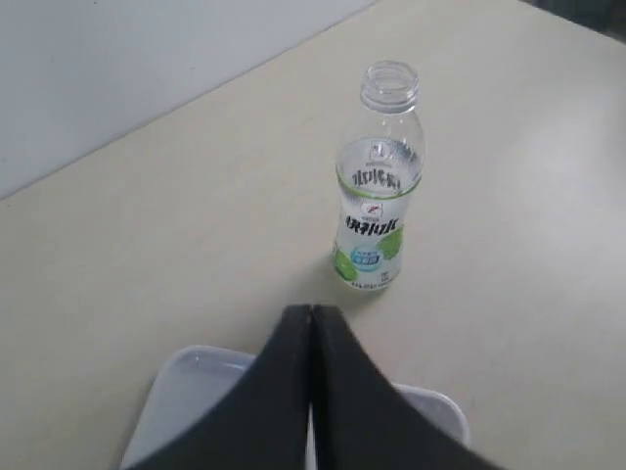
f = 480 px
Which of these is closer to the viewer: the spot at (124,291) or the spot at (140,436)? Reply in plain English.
It's the spot at (140,436).
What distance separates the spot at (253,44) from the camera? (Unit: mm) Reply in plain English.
Approximately 676 mm.
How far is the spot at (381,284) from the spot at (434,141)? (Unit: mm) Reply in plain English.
Roughly 224 mm in a straight line.
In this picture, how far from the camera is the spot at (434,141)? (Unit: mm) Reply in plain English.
It's 599 mm away.
